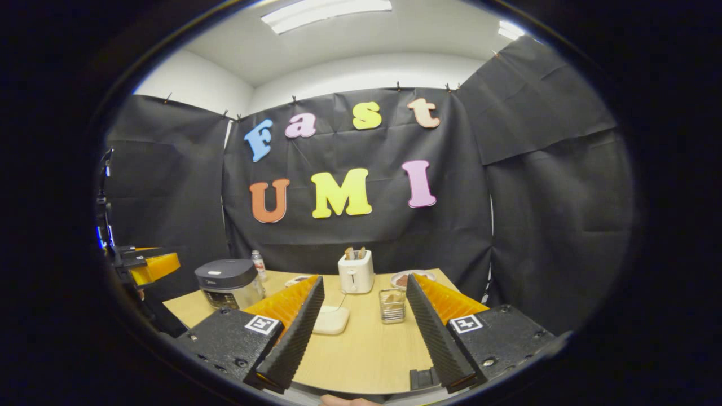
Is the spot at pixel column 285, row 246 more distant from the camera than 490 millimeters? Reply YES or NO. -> YES
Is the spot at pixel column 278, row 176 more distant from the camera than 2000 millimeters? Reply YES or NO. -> NO
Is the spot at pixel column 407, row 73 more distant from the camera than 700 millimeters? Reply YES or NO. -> YES
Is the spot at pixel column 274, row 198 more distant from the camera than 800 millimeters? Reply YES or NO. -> YES
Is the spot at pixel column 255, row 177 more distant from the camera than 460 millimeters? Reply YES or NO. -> YES
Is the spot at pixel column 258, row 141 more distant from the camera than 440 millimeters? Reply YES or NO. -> YES
